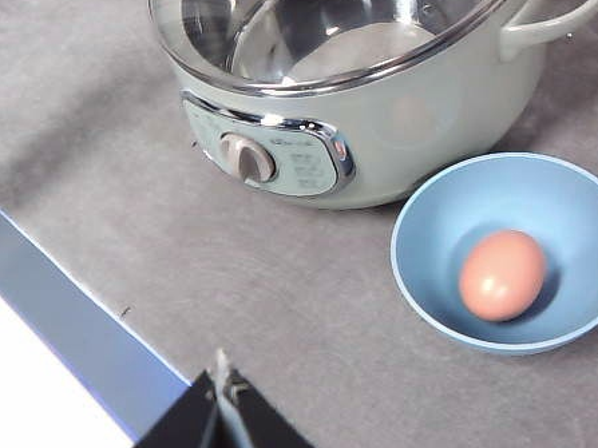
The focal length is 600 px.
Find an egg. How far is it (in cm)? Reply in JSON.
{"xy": [503, 269], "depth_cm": 33.8}
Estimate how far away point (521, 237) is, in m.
0.346
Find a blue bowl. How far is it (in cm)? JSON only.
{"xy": [542, 195], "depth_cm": 35.6}
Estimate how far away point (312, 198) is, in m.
0.395
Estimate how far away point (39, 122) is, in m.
0.594
